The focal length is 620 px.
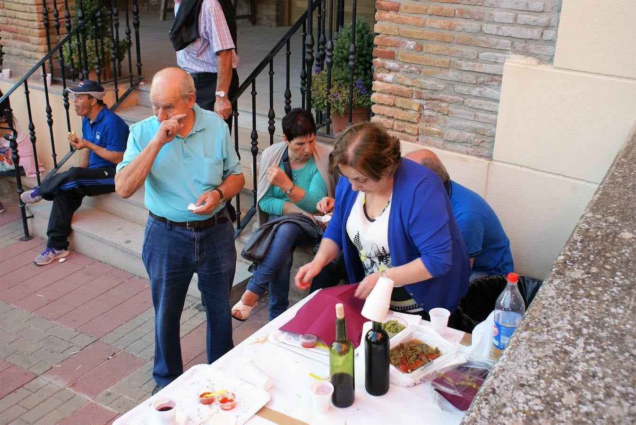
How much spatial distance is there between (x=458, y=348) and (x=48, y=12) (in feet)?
21.2

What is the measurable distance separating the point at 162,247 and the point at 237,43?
7136 millimetres

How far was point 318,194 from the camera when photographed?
13.8 feet

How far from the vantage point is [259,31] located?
10906 mm

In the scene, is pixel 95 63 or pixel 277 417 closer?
pixel 277 417

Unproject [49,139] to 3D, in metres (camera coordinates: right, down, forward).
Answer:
(-3.05, -0.84, 7.02)

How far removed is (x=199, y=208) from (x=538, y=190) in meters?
2.16

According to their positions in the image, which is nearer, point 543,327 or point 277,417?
point 543,327

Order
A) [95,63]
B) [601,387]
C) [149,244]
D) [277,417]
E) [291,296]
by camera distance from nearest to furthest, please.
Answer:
[601,387], [277,417], [149,244], [291,296], [95,63]

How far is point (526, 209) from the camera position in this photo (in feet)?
13.2

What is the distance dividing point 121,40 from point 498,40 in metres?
5.43

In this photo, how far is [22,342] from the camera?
14.5ft

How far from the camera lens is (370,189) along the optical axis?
2.70 m

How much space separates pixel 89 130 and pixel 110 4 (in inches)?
80.8

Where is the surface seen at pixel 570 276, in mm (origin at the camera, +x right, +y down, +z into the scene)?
(725, 184, 1775)

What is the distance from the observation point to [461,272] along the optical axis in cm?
294

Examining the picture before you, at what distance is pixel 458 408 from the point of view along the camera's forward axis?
211 centimetres

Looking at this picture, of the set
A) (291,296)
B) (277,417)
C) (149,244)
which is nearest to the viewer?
(277,417)

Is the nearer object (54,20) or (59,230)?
(59,230)

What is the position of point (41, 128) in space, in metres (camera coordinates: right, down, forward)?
(-3.16, -0.96, 7.05)

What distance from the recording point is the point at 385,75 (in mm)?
4449

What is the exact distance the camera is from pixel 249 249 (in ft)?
13.5

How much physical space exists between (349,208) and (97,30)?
16.3 feet
